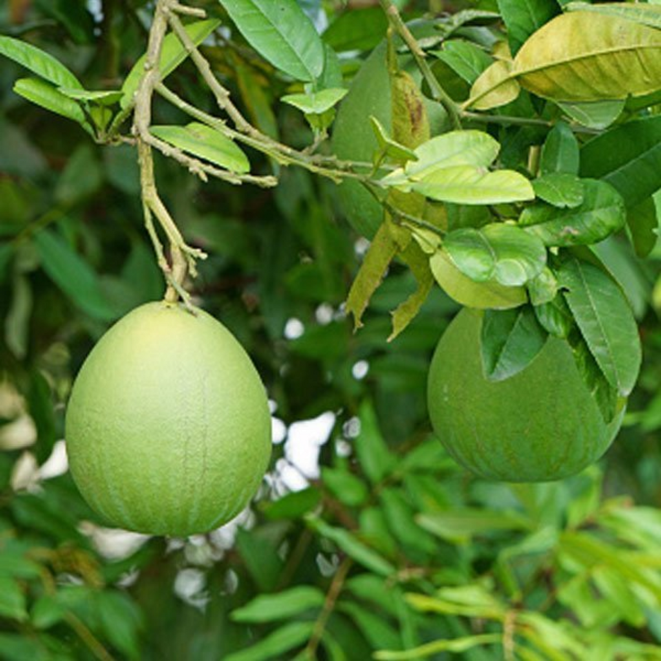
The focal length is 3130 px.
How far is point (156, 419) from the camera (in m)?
2.06
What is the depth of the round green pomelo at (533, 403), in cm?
217.7
